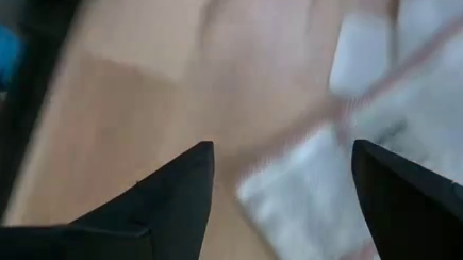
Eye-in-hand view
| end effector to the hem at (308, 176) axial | 24 mm. |
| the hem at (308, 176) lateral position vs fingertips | Right by 12 mm. |
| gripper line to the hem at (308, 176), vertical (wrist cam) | Down by 23 mm. |
